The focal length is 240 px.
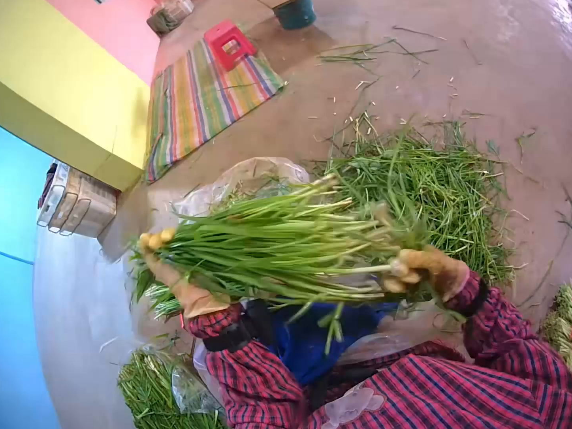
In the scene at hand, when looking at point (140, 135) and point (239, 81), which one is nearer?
point (239, 81)

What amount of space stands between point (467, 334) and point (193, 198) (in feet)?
3.524

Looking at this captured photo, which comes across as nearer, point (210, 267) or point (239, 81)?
point (210, 267)

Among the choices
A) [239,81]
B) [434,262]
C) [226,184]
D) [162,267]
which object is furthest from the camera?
[239,81]

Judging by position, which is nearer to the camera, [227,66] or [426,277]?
[426,277]

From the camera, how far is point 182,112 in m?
1.469

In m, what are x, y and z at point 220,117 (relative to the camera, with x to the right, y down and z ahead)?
(-0.370, -0.542, 1.257)

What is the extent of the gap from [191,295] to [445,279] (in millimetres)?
345

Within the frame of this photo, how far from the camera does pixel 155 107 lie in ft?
5.441

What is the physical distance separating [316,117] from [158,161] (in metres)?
1.002

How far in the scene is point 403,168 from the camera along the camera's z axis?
2.384ft

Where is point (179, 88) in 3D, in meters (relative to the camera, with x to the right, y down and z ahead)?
(-0.839, -0.983, 1.598)

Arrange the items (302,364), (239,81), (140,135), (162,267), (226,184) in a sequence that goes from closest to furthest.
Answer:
(162,267)
(302,364)
(226,184)
(239,81)
(140,135)

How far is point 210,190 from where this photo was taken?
103.9cm

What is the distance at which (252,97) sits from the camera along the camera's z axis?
47.59 inches

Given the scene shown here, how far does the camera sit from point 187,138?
52.08 inches

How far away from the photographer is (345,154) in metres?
0.924

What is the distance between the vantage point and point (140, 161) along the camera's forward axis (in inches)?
54.85

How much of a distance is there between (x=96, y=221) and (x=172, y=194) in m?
0.780

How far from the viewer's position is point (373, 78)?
1000mm

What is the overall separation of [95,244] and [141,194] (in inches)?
24.27

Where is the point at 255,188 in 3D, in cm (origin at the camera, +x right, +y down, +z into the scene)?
(-12.9, -11.0, 102.0)

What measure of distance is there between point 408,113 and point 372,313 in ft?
2.800
